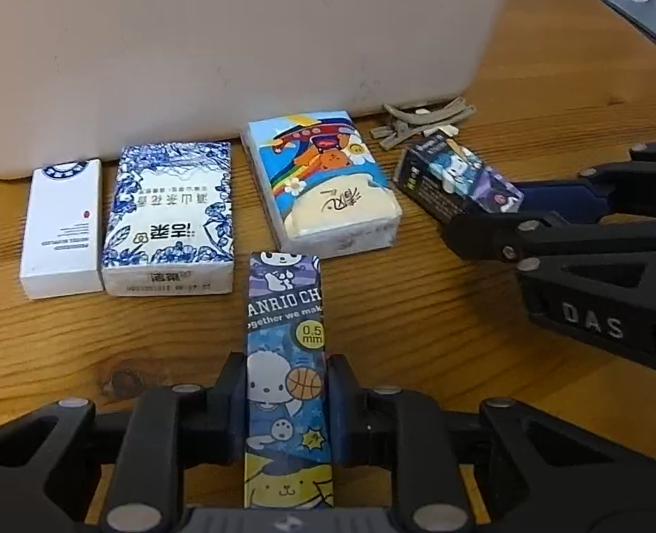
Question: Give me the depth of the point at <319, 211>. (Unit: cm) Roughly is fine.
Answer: 19 centimetres

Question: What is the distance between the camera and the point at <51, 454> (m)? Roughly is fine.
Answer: 0.07 metres

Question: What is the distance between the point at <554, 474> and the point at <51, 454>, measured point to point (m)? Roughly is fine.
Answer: 0.08 metres

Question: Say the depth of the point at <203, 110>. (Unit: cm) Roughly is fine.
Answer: 21 centimetres

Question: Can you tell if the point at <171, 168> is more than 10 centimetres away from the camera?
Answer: yes

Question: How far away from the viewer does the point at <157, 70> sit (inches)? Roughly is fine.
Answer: 7 inches

